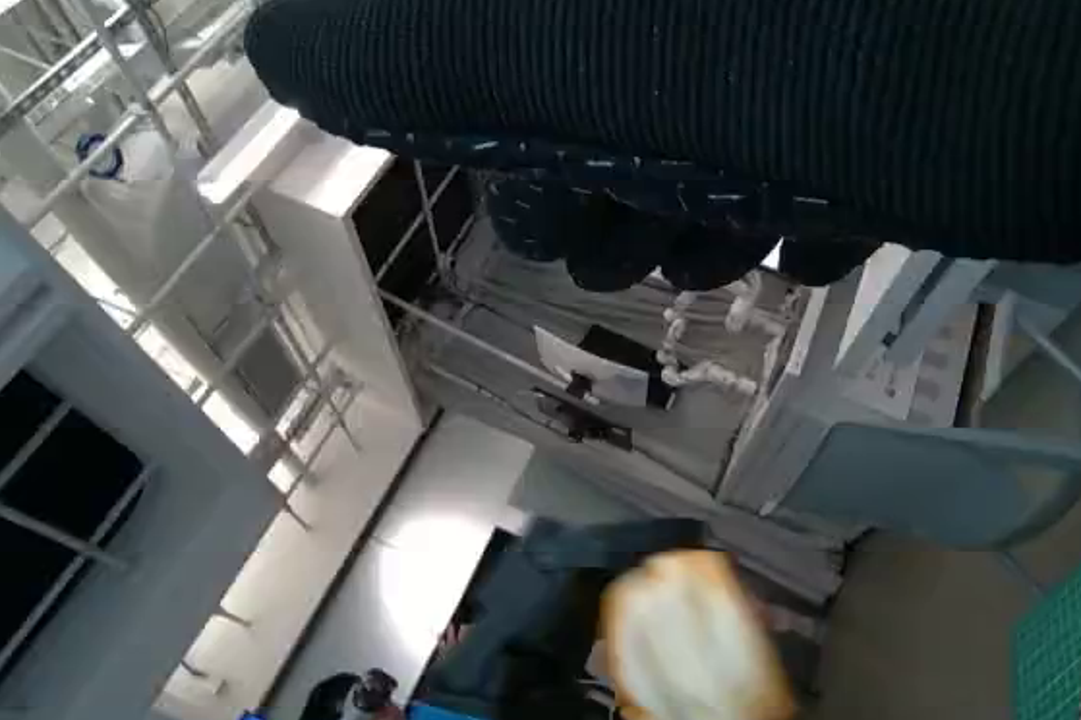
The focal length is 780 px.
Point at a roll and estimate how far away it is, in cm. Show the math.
Position in the image: (693, 657)
Opposite edges: (612, 688), (766, 626)
Span in pixels = sqrt((766 - 612)**2 + (688 - 626)**2) = 166 px
Physical span ~ 4.1 cm
Distance from the camera = focal length * physical span / span in pixels = 780 * 4.1 / 166 = 19.3 cm
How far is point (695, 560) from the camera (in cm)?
19.8
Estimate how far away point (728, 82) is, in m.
0.07
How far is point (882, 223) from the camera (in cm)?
7.4
